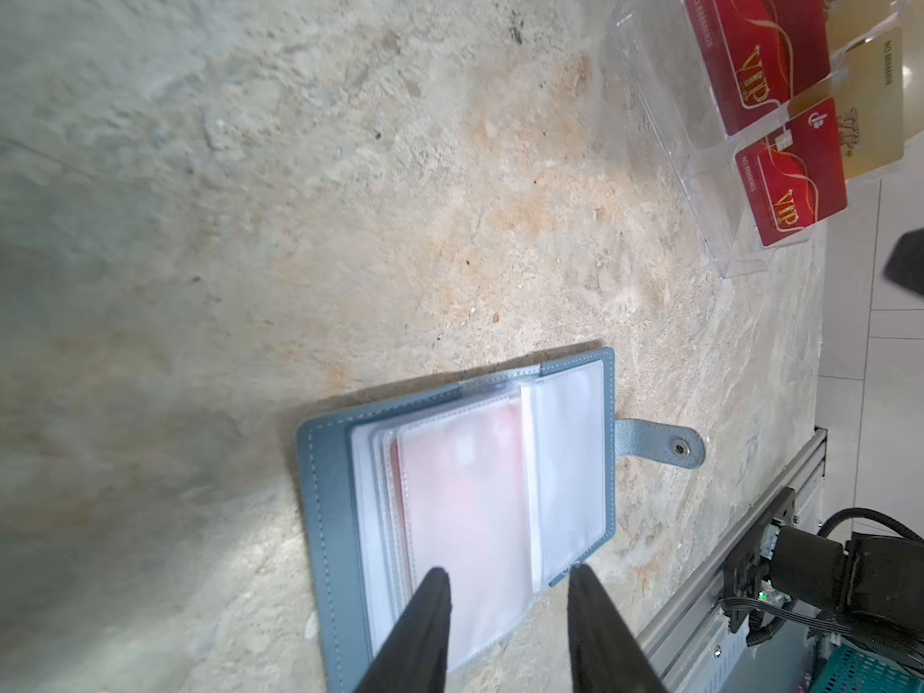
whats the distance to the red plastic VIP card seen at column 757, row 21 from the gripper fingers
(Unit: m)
0.277 m away.

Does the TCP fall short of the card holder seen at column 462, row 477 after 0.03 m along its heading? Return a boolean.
True

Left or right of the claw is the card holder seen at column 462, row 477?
I'm going with left.

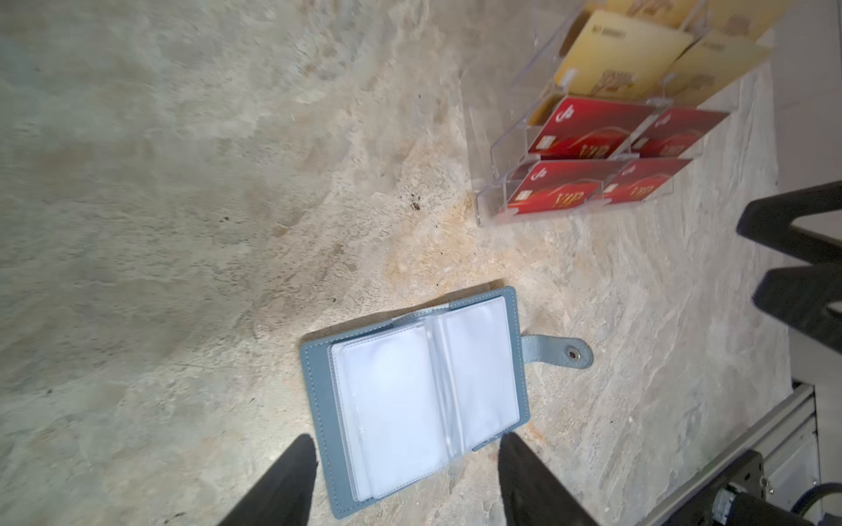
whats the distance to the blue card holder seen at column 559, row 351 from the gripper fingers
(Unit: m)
0.171 m away.

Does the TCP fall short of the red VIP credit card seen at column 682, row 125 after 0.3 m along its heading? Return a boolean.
False

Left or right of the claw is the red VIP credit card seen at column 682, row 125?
I'm going with right.

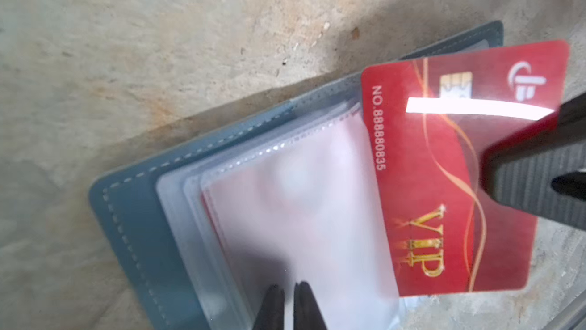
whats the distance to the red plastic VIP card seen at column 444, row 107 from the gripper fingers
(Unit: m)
0.074 m away.

